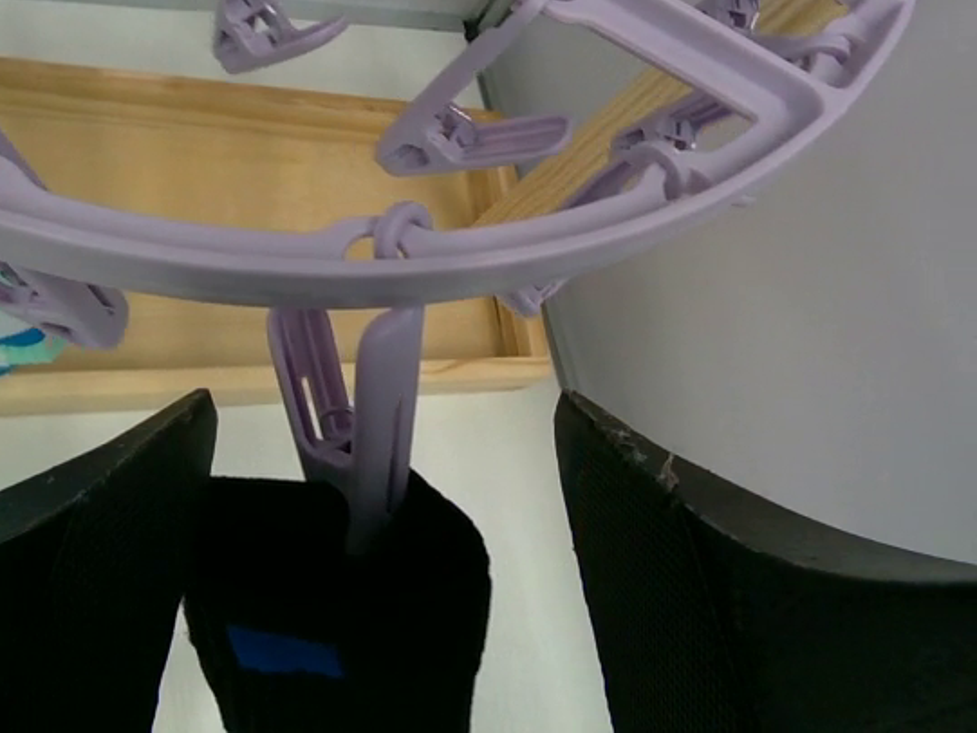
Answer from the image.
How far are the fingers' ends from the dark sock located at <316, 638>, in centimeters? 4.7 cm.
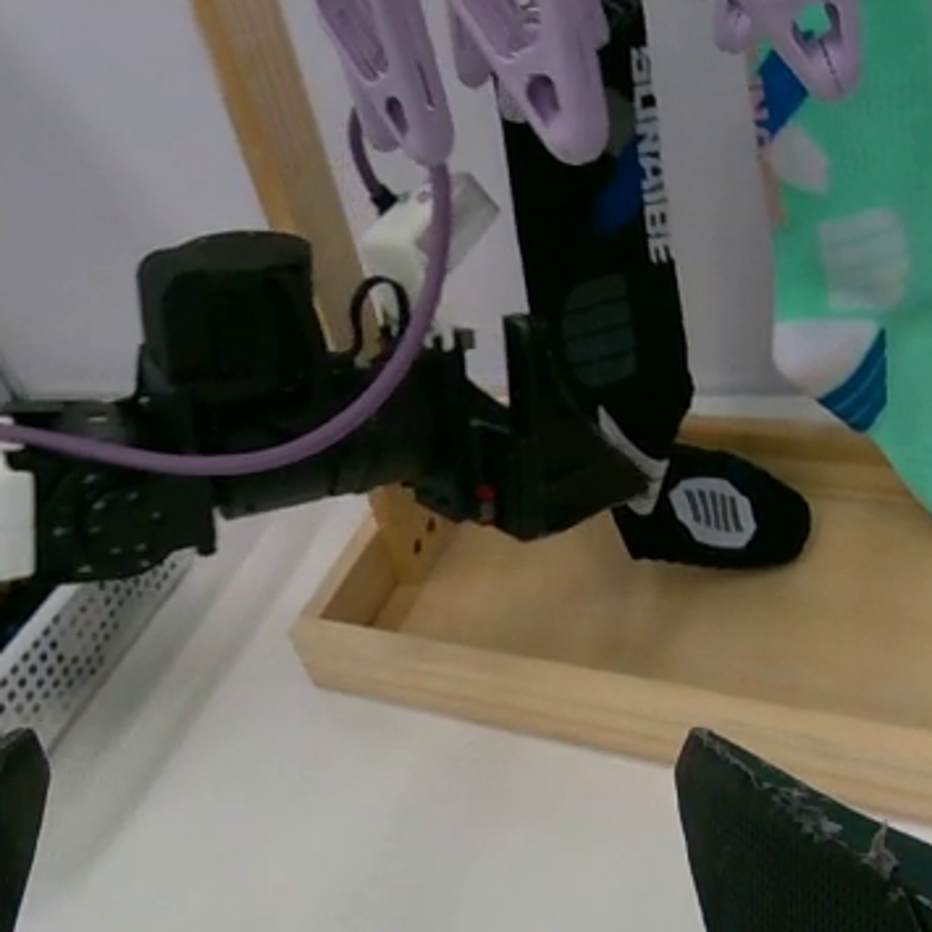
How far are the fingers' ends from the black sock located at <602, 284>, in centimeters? 43.6 cm.
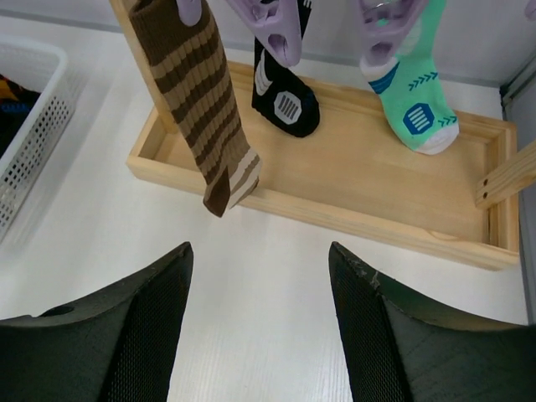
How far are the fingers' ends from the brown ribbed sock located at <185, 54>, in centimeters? 13.1 cm.
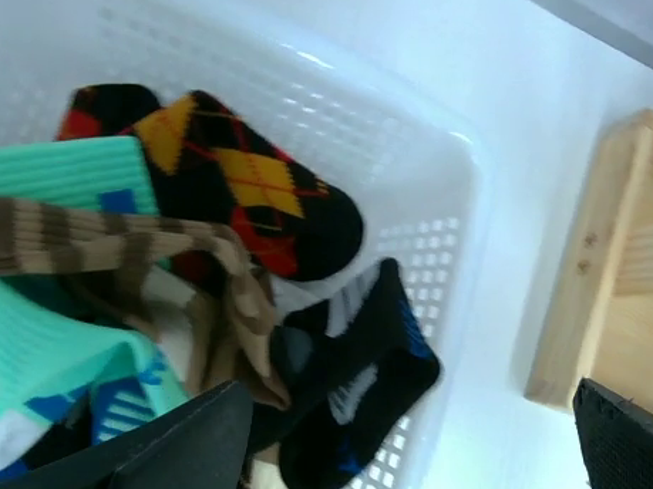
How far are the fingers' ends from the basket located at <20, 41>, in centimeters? 26.3 cm.
